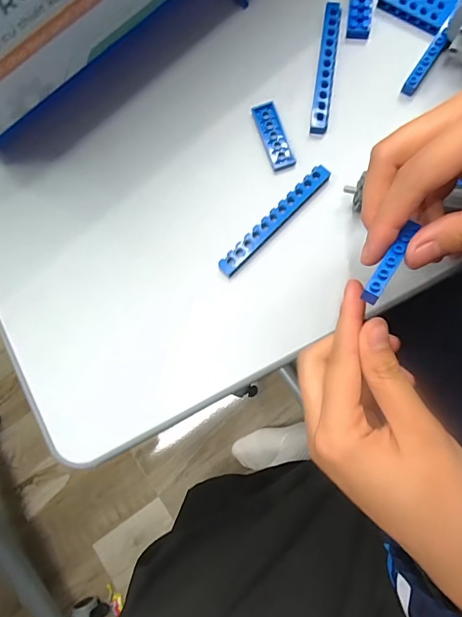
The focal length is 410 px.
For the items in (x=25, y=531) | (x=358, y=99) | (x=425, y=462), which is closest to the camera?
(x=425, y=462)

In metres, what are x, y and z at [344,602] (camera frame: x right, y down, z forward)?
(0.111, 0.288, 0.405)

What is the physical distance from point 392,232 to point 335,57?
168 mm

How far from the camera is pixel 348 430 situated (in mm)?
195

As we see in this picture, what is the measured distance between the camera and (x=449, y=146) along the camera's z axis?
0.176 metres

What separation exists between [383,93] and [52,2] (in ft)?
0.695

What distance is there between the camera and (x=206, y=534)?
0.470 metres

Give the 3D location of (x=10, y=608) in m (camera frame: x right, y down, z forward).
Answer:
(-0.451, 0.613, 0.845)

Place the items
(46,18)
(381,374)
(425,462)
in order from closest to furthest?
(425,462) < (381,374) < (46,18)

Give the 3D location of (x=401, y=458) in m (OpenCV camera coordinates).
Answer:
(0.077, 0.068, 0.187)

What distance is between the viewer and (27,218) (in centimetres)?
28.9

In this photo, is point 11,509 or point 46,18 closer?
point 46,18

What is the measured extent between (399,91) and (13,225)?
0.926ft

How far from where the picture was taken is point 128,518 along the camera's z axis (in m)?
0.845

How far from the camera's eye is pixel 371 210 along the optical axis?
0.209 metres

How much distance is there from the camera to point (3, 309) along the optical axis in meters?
0.279

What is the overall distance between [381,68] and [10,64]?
0.238m

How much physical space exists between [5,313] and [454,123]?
28.1cm

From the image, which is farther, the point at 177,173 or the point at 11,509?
the point at 11,509

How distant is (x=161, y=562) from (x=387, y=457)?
364mm

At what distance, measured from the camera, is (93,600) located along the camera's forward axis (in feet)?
2.599

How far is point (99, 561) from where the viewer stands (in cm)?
84.7

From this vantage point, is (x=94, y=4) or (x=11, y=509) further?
(x=11, y=509)
